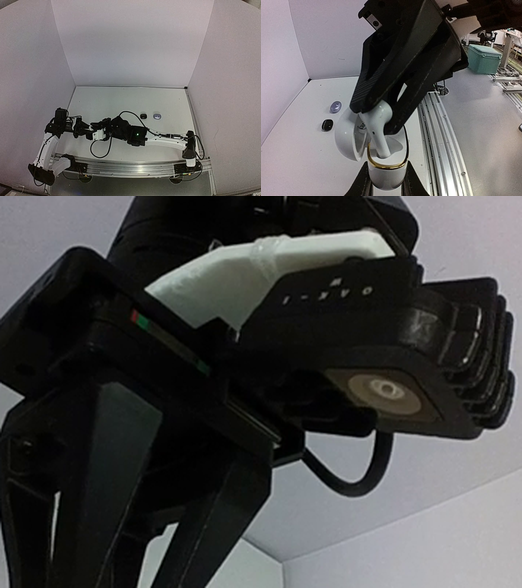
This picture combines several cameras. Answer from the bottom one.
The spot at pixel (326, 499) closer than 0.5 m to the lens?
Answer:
No.
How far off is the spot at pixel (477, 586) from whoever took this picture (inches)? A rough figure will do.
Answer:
25
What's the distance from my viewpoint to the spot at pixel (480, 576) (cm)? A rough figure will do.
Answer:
65
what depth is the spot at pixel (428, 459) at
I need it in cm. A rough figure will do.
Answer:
68
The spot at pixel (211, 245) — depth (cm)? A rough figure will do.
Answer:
18
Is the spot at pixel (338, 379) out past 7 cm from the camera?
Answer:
Yes.
